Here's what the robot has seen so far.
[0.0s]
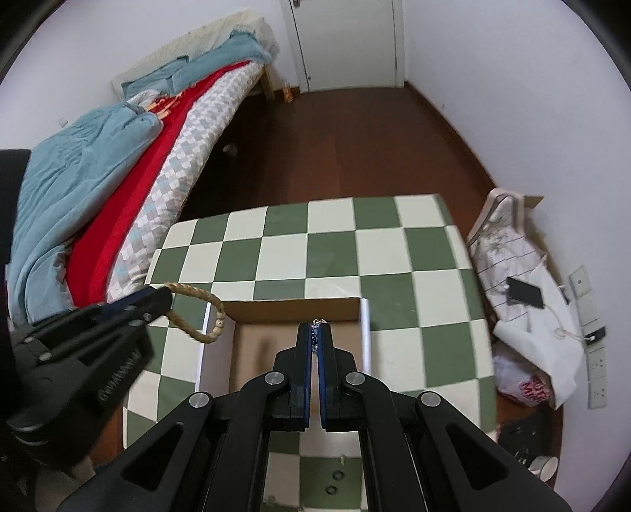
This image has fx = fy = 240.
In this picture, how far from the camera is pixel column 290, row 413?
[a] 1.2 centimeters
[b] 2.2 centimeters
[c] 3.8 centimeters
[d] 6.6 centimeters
[d] 6.6 centimeters

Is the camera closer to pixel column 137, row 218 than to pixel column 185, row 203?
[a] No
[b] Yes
[b] Yes

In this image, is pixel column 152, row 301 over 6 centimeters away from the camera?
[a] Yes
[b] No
[a] Yes

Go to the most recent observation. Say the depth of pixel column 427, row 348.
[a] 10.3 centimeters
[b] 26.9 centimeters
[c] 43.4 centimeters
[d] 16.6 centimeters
[b] 26.9 centimeters

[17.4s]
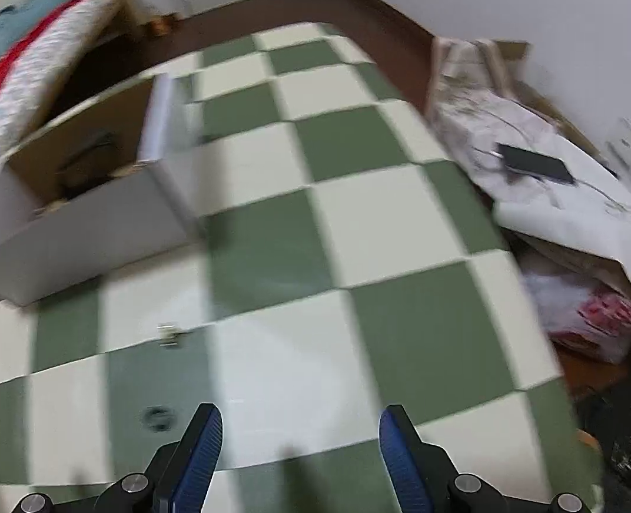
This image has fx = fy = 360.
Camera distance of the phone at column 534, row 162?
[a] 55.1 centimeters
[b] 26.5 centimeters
[a] 55.1 centimeters

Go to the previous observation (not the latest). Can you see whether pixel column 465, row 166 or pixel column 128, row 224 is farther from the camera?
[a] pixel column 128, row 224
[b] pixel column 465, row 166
[b] pixel column 465, row 166

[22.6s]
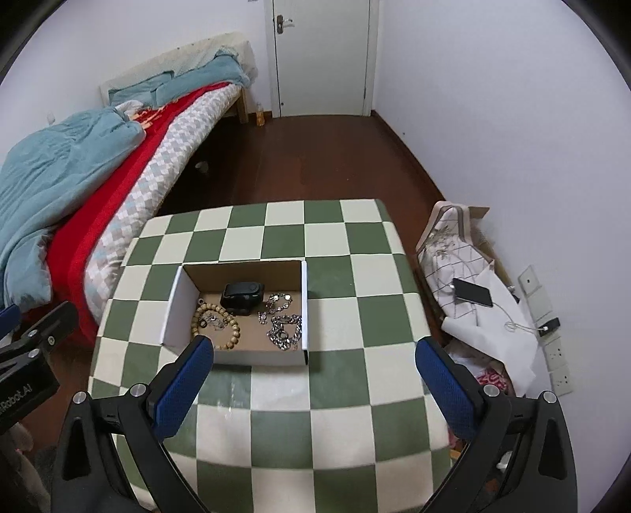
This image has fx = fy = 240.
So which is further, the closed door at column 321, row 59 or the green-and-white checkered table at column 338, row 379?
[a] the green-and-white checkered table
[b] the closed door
[b] the closed door

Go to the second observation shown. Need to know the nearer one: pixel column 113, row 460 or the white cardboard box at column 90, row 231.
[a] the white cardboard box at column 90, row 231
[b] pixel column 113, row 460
[b] pixel column 113, row 460

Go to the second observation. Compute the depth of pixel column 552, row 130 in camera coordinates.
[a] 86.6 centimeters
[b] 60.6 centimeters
[b] 60.6 centimeters

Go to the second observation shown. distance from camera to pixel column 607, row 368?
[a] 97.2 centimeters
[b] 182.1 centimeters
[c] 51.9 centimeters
[c] 51.9 centimeters

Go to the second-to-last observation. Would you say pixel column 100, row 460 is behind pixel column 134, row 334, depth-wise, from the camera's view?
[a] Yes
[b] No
[b] No

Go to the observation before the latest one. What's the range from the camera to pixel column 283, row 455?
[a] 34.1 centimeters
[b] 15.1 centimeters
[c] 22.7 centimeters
[b] 15.1 centimeters

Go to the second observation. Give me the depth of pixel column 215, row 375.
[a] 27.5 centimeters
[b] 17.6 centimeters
[b] 17.6 centimeters

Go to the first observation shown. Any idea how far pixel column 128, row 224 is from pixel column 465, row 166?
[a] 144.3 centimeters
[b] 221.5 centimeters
[a] 144.3 centimeters

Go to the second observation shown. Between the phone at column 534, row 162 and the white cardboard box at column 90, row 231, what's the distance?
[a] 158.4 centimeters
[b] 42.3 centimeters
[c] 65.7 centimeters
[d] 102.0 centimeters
[c] 65.7 centimeters

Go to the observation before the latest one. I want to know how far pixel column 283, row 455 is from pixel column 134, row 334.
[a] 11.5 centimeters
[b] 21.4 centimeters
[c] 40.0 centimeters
[a] 11.5 centimeters

